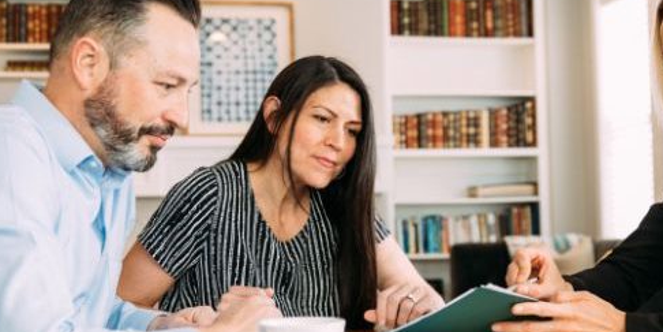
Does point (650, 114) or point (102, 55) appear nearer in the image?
point (102, 55)

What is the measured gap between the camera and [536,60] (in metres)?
5.73

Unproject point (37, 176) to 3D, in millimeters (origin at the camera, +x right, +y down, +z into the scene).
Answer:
(-348, 13, 1146)

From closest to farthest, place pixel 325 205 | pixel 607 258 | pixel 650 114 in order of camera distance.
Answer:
pixel 607 258 < pixel 325 205 < pixel 650 114

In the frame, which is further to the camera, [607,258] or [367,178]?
[367,178]

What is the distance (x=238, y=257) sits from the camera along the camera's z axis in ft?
6.51

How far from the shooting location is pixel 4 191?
109 centimetres

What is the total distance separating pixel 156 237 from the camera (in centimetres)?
196

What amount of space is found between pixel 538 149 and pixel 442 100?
657mm

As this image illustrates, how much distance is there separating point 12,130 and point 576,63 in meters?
5.13

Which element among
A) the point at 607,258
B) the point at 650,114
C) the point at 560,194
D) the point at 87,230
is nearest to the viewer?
the point at 87,230

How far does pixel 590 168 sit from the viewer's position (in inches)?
230

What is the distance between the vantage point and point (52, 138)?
1308 mm

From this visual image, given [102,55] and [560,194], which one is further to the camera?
[560,194]

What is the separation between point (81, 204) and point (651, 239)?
3.50 ft

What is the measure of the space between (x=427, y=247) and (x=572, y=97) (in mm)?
1327

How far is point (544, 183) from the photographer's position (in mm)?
5708

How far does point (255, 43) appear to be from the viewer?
5.45 metres

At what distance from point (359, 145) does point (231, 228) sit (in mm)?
376

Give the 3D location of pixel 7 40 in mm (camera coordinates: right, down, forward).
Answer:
(-1780, -690, 5339)

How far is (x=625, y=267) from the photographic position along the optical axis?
5.81ft

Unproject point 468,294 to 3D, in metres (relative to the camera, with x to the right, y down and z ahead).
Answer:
(0.16, 0.15, 1.12)

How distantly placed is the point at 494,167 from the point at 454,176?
0.27 m
